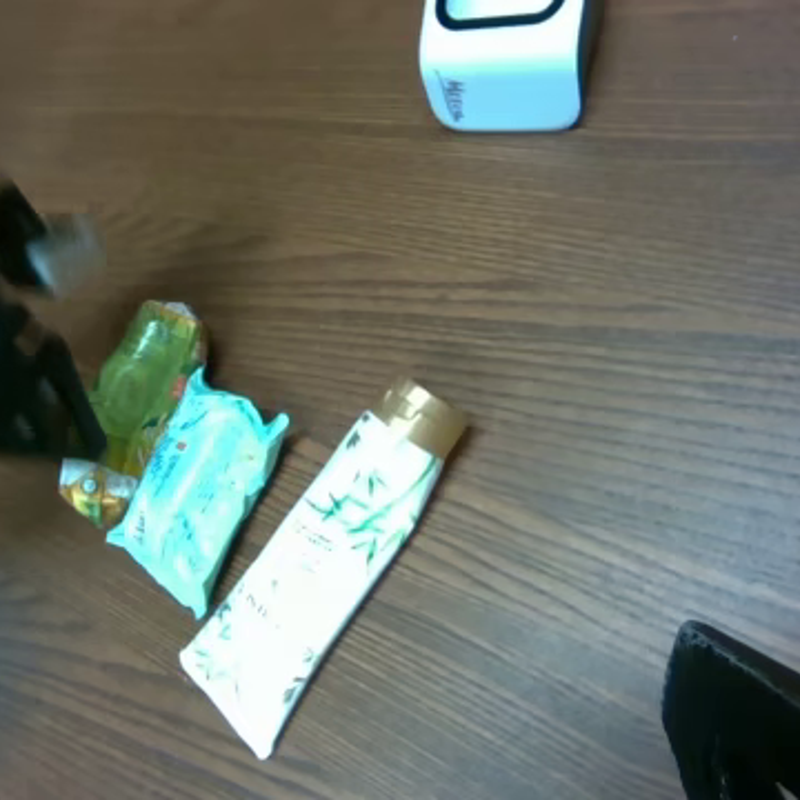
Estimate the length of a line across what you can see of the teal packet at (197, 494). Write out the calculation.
True size ≈ 12.2 cm
Endpoints: (154, 578), (247, 400)
Size in pixels = √((247 − 154)² + (578 − 400)²) = 201 px
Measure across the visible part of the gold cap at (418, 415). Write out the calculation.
True size ≈ 4.3 cm
Endpoints: (385, 394), (456, 440)
Size in pixels = √((456 − 385)² + (440 − 394)²) = 85 px
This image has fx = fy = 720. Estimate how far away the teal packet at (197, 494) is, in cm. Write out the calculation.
Distance = focal length × true size ÷ size in pixels = 720 × 12.2 ÷ 201 = 43.7 cm
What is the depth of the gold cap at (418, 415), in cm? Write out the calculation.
Distance = focal length × true size ÷ size in pixels = 720 × 4.3 ÷ 85 = 36.4 cm
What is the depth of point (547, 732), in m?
0.33
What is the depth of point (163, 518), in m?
0.43
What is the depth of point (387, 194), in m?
0.47
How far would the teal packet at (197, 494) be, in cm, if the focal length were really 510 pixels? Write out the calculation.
Distance = focal length × true size ÷ size in pixels = 510 × 12.2 ÷ 201 = 31.0 cm
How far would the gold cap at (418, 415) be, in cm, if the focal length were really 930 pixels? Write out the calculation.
Distance = focal length × true size ÷ size in pixels = 930 × 4.3 ÷ 85 = 47.0 cm
